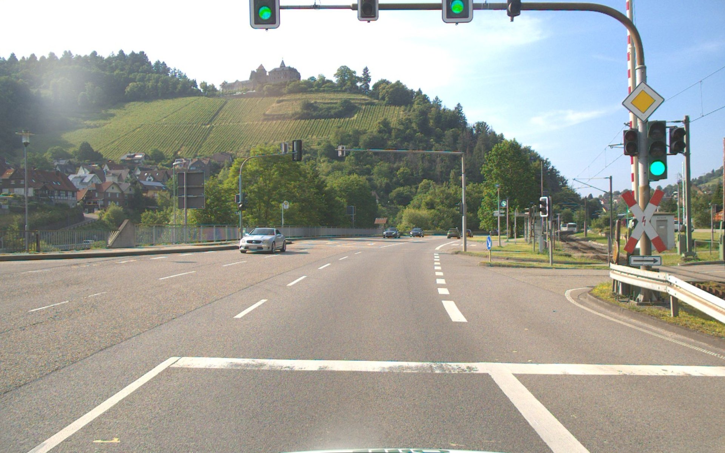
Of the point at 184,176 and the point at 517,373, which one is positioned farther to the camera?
the point at 184,176

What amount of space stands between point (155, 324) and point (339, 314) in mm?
3118

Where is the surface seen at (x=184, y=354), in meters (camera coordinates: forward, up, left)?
(7.17, -1.48, 2.17)

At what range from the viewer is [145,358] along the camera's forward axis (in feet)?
22.4

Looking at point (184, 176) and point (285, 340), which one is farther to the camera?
point (184, 176)

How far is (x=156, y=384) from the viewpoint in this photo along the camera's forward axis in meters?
5.81

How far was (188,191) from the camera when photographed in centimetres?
4087

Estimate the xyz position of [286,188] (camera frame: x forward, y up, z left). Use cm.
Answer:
(6908, 366, 930)

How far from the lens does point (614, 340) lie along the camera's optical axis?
871 centimetres

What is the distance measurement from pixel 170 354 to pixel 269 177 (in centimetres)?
6192

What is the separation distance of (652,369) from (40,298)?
34.8 feet

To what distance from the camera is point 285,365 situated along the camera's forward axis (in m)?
6.73

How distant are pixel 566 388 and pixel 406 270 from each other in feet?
53.8

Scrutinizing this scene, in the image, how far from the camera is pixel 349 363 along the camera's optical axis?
22.4 ft

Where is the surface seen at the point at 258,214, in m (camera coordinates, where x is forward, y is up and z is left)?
(64.80, 0.83, 11.69)

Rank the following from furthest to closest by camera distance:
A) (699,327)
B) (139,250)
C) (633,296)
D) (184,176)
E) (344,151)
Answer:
(184,176) → (344,151) → (139,250) → (633,296) → (699,327)

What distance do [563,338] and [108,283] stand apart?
11.1m

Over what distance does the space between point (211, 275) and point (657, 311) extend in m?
12.0

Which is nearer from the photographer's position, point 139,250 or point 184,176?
point 139,250

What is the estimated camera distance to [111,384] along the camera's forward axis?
19.0ft

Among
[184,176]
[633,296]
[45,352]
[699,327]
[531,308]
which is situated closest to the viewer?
[45,352]

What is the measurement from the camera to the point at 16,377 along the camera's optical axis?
233 inches

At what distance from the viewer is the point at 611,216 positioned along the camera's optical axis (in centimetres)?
6944
